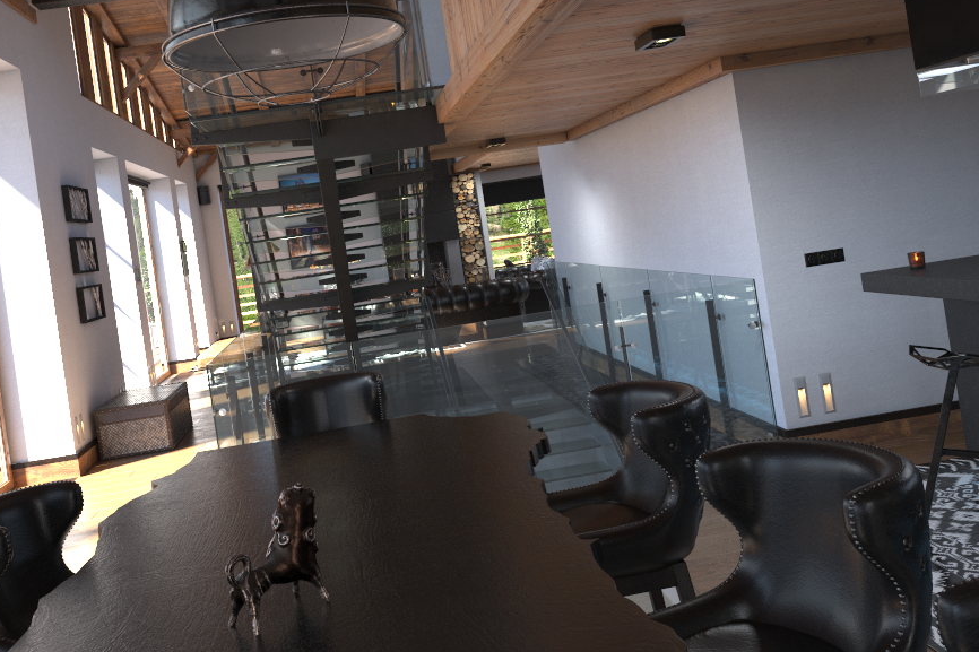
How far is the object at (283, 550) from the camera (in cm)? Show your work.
Endpoints: (312, 490), (230, 626)
Real size ≈ 32.2 cm
Apparent size = √((312 − 230)² + (626 − 490)²) = 159 px
Focal length ≈ 1000 px
Depth = focal length × real size ÷ apparent size = 1000 × 32.2 ÷ 159 = 202.5 cm
